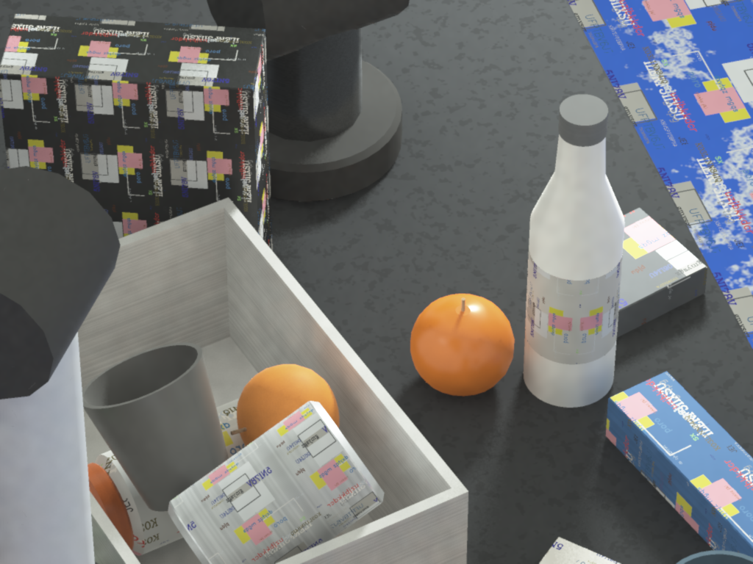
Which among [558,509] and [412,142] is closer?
[558,509]

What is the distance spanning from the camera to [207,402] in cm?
188.4

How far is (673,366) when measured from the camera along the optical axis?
2.104 m

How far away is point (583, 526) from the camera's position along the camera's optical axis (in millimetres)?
2000

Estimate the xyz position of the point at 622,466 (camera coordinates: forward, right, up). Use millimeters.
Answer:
(2038, 159, -119)

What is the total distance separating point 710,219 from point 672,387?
1.517 m

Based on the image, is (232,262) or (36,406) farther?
(232,262)

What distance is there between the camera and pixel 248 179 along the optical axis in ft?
6.717

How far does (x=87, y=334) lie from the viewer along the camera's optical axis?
6.719 feet

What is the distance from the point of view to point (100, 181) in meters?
2.062

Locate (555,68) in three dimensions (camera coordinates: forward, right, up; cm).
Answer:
(233.1, 13.2, 15.8)

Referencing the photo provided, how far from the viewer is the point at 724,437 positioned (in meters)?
2.006

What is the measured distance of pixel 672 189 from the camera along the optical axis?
11.733 feet

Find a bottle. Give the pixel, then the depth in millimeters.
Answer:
[574,266], 1989 millimeters

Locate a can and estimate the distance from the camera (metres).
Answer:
[277, 494], 1.831 metres

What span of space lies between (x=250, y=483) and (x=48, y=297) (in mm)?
346

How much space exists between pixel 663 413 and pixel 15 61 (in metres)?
0.471

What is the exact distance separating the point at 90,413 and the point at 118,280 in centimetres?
17.3

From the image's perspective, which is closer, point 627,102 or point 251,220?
point 251,220
